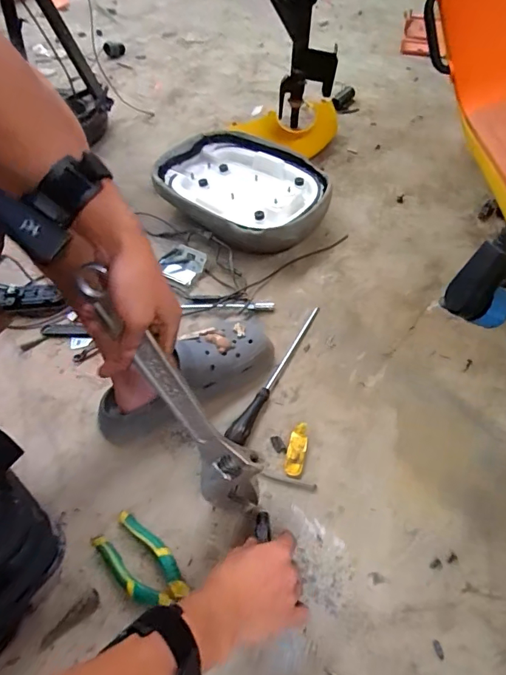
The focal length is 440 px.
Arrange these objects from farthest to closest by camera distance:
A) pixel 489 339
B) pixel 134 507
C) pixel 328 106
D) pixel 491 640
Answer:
1. pixel 328 106
2. pixel 489 339
3. pixel 134 507
4. pixel 491 640

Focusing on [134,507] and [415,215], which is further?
[415,215]

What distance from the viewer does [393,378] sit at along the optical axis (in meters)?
0.672

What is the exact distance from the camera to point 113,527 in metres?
0.591

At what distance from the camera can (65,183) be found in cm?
37.6

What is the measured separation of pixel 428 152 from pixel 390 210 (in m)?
0.254

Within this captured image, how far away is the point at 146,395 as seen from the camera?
0.640 m

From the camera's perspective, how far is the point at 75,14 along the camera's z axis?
1814 millimetres

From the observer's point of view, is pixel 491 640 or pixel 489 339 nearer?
pixel 491 640

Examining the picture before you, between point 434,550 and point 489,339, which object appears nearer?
point 434,550

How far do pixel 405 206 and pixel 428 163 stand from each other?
179 mm

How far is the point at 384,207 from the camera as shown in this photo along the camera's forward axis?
91.3cm

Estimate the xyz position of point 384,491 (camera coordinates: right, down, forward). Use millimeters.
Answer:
(179, 204, 573)

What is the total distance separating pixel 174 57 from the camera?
1493 millimetres

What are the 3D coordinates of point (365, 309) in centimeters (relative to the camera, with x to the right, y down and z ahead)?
(20.5, -5.1, 75.6)

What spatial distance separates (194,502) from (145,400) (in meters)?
0.155

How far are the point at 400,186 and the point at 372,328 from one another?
43.8 cm

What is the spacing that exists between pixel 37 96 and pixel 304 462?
49.8cm

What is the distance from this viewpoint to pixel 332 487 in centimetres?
58.2

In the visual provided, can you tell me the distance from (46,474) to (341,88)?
122.5 centimetres

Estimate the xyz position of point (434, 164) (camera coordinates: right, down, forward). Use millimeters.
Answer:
(443, -422, 988)

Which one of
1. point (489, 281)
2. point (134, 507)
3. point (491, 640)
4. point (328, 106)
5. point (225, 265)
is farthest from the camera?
point (328, 106)

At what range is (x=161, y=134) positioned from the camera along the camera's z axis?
115.8 centimetres
